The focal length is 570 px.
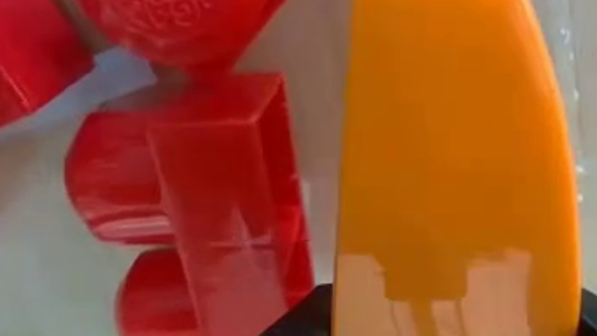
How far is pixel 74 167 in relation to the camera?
10.8 cm

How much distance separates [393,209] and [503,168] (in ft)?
0.05

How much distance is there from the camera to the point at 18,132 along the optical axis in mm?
136

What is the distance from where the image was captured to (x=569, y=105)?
133 mm

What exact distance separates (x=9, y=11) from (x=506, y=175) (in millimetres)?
83

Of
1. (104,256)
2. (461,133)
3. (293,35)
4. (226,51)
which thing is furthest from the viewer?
(104,256)

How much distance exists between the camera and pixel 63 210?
0.14 meters

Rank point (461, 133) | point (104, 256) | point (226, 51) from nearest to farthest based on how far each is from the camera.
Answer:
point (461, 133) → point (226, 51) → point (104, 256)

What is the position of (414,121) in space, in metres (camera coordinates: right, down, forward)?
(0.015, -0.006, 0.074)

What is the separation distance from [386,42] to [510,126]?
0.064 ft

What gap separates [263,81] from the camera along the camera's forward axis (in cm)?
11.0

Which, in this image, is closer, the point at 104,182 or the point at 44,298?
the point at 104,182

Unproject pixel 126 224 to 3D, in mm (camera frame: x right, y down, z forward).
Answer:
(-30, 11, 109)

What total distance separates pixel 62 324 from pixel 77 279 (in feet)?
0.05

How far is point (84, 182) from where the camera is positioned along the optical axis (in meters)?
0.11

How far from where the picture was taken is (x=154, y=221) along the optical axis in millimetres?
108

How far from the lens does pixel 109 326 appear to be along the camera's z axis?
15.7 centimetres

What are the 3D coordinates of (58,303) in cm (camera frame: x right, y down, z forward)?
(-6.0, 3.5, 15.4)

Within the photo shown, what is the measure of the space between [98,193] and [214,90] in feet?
0.09

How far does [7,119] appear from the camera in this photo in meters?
0.10

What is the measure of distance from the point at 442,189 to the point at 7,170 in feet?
0.34

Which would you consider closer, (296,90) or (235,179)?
(235,179)

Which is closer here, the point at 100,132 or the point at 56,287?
the point at 100,132
